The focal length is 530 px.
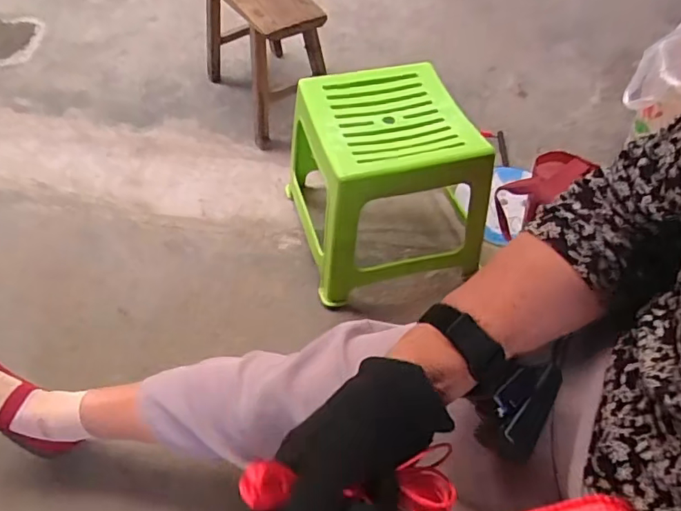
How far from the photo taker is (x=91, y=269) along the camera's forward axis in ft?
3.188

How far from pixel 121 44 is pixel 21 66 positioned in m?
0.261

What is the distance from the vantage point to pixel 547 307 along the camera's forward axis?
14.30 inches

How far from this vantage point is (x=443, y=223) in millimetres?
1082

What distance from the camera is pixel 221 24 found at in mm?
1244

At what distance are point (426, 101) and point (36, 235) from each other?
2.584ft

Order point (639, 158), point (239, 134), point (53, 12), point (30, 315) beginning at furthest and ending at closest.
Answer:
point (53, 12)
point (239, 134)
point (30, 315)
point (639, 158)

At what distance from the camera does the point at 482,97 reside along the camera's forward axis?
128.5cm

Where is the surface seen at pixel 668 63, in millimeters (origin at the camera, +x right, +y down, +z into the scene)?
(640, -375, 1063)

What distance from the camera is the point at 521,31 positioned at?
1.455m

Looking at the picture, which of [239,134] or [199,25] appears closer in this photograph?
[239,134]

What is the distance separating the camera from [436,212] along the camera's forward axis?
1091mm

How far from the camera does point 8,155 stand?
3.825 ft

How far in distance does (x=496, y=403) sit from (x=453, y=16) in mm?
1345

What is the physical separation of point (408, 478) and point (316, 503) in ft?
0.215

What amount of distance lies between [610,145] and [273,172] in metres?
0.761

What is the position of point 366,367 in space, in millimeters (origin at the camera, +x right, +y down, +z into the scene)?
(17, 75, 354)

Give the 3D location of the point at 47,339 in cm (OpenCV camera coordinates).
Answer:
(-51.6, 14.8, 90.0)

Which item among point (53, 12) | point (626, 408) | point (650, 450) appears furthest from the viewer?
point (53, 12)

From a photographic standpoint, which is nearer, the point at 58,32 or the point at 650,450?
the point at 650,450

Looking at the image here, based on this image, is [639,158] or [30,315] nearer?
[639,158]

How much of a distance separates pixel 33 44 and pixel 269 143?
0.762m

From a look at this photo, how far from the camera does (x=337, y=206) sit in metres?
0.787
